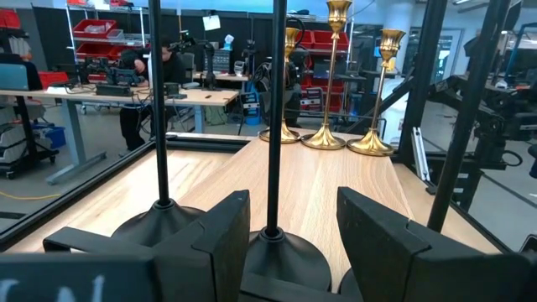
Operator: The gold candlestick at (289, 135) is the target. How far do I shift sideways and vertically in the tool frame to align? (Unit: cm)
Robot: right 1.8 / down 6.1
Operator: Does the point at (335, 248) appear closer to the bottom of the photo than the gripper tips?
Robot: Yes
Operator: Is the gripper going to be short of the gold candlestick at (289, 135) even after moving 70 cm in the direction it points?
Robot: No
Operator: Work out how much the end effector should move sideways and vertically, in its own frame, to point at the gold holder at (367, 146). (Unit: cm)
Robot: right 12.7 / down 6.6
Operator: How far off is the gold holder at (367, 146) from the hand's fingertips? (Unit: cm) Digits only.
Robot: 30.5
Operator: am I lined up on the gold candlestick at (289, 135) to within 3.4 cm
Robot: No
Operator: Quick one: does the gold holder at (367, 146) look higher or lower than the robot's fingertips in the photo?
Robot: Higher
